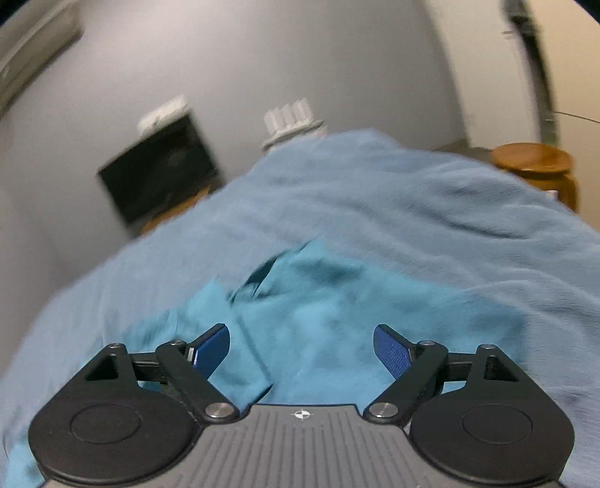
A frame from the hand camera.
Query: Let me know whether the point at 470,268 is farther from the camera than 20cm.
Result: yes
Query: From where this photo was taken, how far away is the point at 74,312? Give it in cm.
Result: I'd say 66.5cm.
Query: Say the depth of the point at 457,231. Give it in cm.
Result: 28.0cm, roughly.
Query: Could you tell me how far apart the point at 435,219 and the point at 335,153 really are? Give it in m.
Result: About 0.337m.
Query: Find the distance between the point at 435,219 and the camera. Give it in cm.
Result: That's 30.5cm.
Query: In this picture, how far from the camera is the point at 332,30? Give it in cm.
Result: Looks like 142.1cm.
